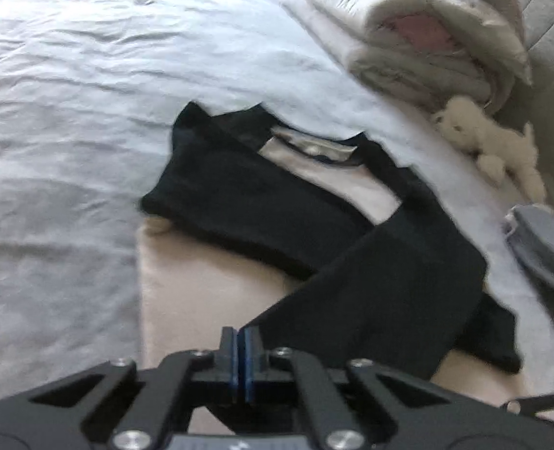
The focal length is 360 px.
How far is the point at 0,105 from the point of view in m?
0.268

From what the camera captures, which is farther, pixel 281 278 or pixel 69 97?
pixel 69 97

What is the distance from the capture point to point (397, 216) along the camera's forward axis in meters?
0.386

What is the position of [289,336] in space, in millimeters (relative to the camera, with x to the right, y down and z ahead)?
(9, 69, 221)

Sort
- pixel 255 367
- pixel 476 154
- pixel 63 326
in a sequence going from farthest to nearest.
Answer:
pixel 476 154
pixel 63 326
pixel 255 367

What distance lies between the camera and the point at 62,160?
25.5 centimetres

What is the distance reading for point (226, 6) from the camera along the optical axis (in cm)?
80.8

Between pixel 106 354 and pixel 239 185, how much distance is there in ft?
0.585

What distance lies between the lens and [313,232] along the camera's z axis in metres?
0.303

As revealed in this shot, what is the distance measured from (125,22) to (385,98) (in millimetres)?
521

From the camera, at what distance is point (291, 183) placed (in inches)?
13.45

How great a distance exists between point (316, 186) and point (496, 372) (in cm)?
26.3

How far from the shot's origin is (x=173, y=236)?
0.245m

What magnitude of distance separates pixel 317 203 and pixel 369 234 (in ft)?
0.184

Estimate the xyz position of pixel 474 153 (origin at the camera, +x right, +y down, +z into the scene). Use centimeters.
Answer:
(42.8, -15.7, 69.2)

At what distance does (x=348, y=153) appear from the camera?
443mm

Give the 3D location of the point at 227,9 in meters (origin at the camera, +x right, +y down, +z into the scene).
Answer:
(-0.107, -0.536, 0.782)

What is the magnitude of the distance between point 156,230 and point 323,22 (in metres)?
0.819

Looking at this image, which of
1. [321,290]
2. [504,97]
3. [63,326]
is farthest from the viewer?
[504,97]

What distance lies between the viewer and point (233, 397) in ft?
0.305

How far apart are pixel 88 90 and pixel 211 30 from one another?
36.3 centimetres

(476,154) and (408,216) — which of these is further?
(476,154)

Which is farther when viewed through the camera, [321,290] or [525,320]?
[525,320]
